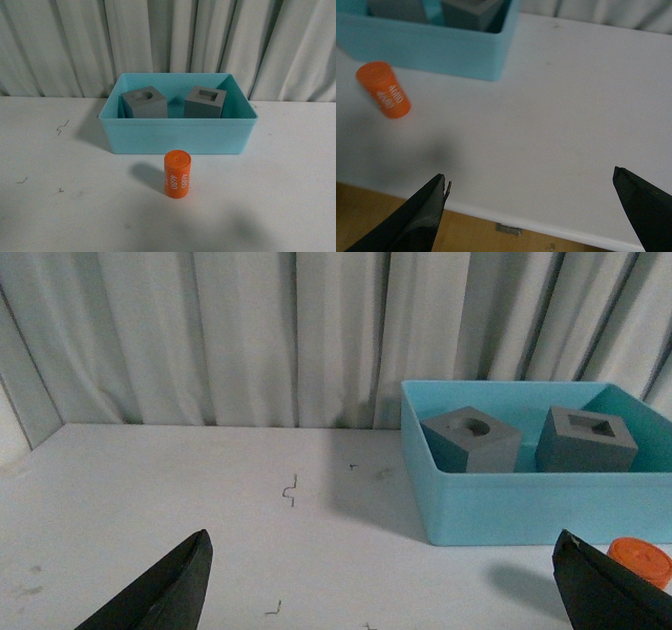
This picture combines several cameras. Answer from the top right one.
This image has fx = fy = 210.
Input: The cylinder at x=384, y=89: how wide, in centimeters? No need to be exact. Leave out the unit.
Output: 4
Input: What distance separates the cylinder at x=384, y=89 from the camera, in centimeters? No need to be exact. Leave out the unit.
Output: 29
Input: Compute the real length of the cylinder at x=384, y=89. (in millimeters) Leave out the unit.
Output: 90
